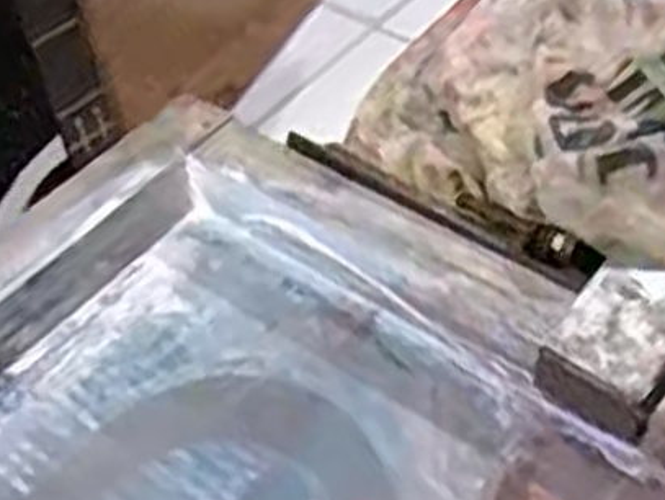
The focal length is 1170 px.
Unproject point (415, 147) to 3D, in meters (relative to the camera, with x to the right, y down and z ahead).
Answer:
(0.048, -0.058, 0.663)

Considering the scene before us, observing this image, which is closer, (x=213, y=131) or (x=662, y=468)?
(x=662, y=468)

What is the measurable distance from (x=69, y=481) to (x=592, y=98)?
31.2 cm

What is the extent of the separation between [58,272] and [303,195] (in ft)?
0.42

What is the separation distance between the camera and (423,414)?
548mm

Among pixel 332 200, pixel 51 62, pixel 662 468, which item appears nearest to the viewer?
pixel 662 468

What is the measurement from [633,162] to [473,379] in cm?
12.8

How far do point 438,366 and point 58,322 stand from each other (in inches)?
7.63

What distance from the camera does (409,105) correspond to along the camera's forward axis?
0.70m

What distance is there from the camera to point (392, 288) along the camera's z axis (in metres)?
0.57

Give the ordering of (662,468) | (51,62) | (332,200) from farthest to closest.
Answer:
(51,62) → (332,200) → (662,468)

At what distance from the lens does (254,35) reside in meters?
2.05

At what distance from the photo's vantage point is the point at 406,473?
1.726ft

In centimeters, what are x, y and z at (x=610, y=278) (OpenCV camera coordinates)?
(12.8, 1.3, 53.4)

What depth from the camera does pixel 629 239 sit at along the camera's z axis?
54.4cm

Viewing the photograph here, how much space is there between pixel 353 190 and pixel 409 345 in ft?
0.29

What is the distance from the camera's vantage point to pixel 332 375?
1.861ft

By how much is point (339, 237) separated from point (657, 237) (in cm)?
15.5

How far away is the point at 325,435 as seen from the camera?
54.3 cm

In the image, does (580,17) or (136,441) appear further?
(580,17)

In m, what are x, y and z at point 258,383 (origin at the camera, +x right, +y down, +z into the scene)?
(-0.036, 0.065, 0.570)

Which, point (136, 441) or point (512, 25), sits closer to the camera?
point (136, 441)

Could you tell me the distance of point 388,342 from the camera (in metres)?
0.57
